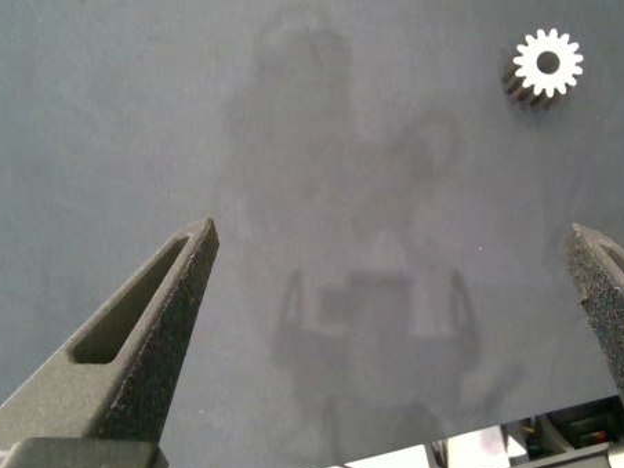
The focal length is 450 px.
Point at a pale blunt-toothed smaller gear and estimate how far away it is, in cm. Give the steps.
Location: (541, 71)
Opposite edges: (529, 102), (560, 36)
Size in the image = √((560 - 529)² + (102 - 36)²) = 73 px
Physical size ≈ 4.3 cm
Distance = focal length × physical size / size in the image = 450 × 4.3 / 73 = 26.5 cm
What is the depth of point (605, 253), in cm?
10.8
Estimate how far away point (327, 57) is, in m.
0.304
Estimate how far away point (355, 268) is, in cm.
29.9
